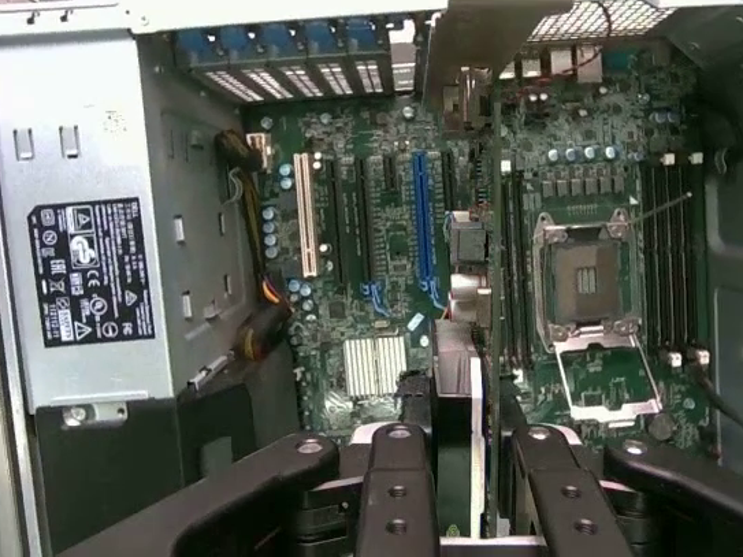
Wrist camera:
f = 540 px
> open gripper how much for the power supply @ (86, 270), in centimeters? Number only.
11.6
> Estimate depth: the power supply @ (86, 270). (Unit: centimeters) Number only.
24.0
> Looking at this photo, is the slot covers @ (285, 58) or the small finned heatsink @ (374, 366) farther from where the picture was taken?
small finned heatsink
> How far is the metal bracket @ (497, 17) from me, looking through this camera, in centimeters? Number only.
10.7
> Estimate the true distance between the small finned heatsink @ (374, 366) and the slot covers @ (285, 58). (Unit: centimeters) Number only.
21.9
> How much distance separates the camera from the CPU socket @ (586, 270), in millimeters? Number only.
393
